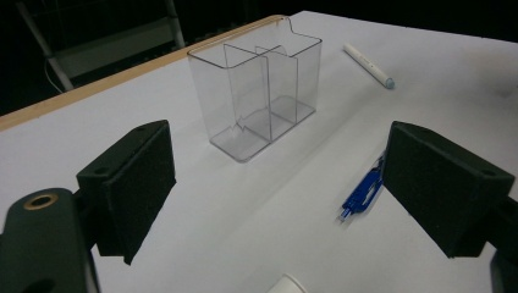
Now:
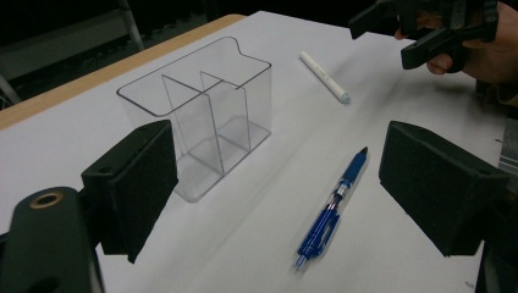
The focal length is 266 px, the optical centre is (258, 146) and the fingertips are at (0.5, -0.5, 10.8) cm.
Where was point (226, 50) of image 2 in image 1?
[279, 29]
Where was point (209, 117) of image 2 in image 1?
[264, 80]
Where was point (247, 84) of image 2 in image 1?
[299, 55]
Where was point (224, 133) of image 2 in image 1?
[272, 108]
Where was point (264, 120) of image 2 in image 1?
[310, 99]
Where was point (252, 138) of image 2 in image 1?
[298, 113]
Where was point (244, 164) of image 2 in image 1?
[291, 134]
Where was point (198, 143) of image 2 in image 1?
[249, 114]
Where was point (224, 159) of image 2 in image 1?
[272, 128]
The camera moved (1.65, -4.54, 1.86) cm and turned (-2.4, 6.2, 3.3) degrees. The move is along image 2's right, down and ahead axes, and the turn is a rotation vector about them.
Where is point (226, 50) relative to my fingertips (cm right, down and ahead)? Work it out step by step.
Match in image 1: (279, 29)
Lens distortion: small
With the camera's turn undone = (279, 29) rotated by (2.4, -6.2, -3.3) degrees = (243, 15)
Shift in y = 15 - 50 = -35 px
Pixels from centre = 15 - 146 = -131 px
Depth = (focal length × move down - pixels from centre × move ahead) / shift = (266 × (-4.54) - (-131) × 1.86) / (-35) = (-1207.64 - (-243.66)) / (-35) = -963.98 / (-35) = 27.5 cm
Right of the camera = (x - centre x) × depth / focal length = (226 - 258) × 27.5 / 266 = -3.3 cm
Down from the camera = (y - centre y) × depth / focal length = (50 - 146) × 27.5 / 266 = -9.9 cm
Offset = (right, down, depth) - fingertips = (-3.3, -9.9, 27.5) - (0.5, -0.5, 10.8) = (-3.8, -9.4, 16.7) cm
Would the fingertips close on that exact spot? no
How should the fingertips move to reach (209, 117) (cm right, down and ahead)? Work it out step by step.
Match in image 1: (264, 80)
Lens distortion: small
With the camera's turn undone = (264, 80) rotated by (2.4, -6.2, -3.3) degrees = (231, 68)
Shift in y = 68 - 117 = -49 px
Pixels from centre = 68 - 146 = -78 px
Depth = (focal length × move down - pixels from centre × move ahead) / shift = (266 × (-4.54) - (-78) × 1.86) / (-49) = (-1207.64 - (-145.08)) / (-49) = -1062.56 / (-49) = 21.7 cm
Right of the camera = (x - centre x) × depth / focal length = (209 - 258) × 21.7 / 266 = -4.0 cm
Down from the camera = (y - centre y) × depth / focal length = (117 - 146) × 21.7 / 266 = -2.4 cm
Offset = (right, down, depth) - fingertips = (-4.0, -2.4, 21.7) - (0.5, -0.5, 10.8) = (-4.5, -1.9, 10.9) cm
Would the fingertips close on that exact spot? no
